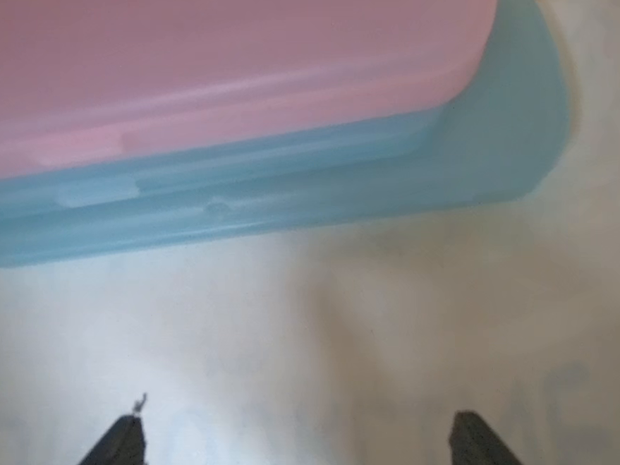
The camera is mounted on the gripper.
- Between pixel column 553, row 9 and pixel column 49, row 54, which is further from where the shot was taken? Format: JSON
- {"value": "pixel column 553, row 9"}
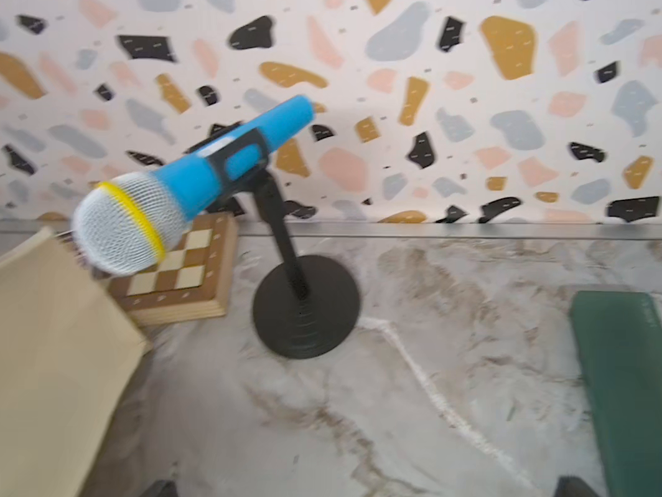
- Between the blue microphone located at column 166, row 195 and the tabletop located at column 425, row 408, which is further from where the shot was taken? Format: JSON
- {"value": "tabletop"}
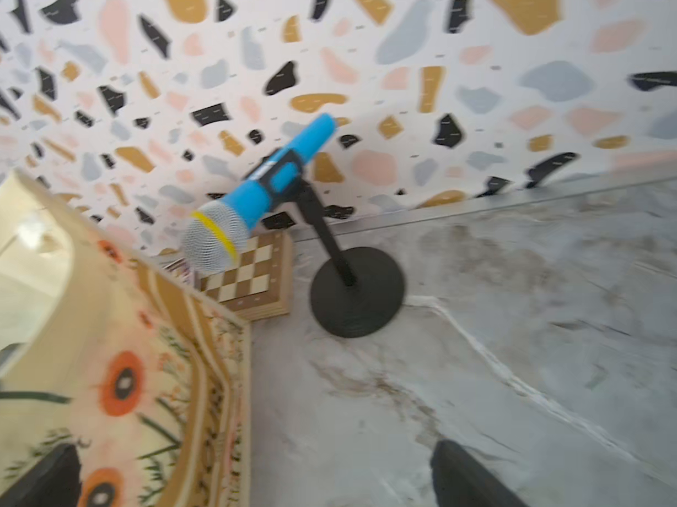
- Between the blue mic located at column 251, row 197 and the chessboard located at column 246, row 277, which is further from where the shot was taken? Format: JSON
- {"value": "chessboard"}
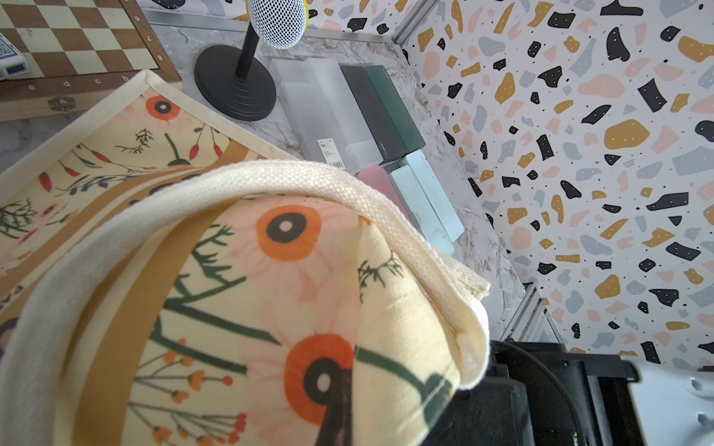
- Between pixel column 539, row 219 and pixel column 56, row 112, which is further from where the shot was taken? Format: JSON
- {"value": "pixel column 539, row 219"}
